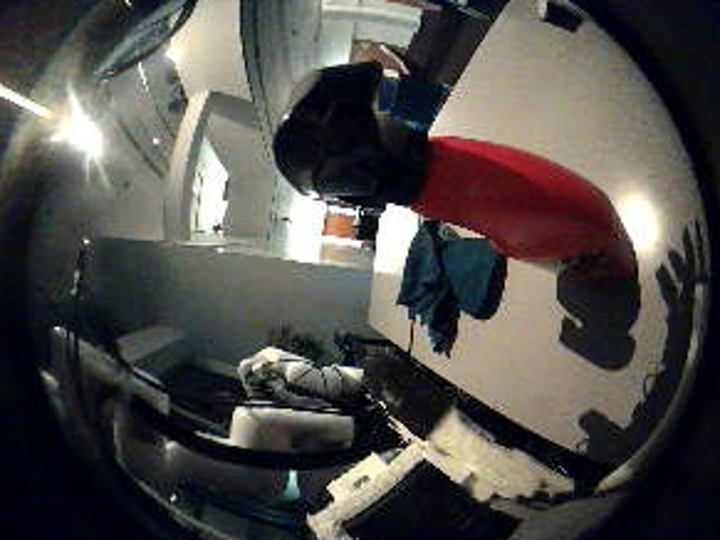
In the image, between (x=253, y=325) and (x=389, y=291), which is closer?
(x=389, y=291)

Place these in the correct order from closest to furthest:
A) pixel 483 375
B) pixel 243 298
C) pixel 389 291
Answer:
pixel 483 375 → pixel 389 291 → pixel 243 298

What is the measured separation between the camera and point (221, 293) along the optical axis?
7.166 feet

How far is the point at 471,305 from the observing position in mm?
279

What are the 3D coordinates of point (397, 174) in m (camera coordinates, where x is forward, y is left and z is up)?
(0.062, -0.013, 0.034)

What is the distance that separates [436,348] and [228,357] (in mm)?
3097

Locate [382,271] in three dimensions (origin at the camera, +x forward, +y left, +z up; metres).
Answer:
(1.175, -0.140, -0.007)

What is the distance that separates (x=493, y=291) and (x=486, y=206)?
0.886 feet

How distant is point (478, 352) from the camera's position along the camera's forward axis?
0.271m

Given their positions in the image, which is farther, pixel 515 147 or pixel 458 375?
pixel 458 375

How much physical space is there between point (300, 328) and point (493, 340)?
8.274 feet

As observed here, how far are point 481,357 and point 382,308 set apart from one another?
77.2 centimetres

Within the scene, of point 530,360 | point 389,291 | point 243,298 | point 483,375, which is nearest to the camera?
point 530,360

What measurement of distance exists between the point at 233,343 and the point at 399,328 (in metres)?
2.672

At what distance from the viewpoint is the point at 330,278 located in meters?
2.456

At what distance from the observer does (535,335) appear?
169 millimetres

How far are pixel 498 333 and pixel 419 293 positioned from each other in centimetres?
23.6

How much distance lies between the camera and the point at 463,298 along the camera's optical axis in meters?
0.303

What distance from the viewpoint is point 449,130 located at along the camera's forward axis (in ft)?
1.499

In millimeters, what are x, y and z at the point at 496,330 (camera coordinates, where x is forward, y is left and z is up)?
(243, -213, -95)

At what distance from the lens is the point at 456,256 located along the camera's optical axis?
0.334m

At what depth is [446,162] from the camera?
5.8cm

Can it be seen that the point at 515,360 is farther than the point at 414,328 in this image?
No
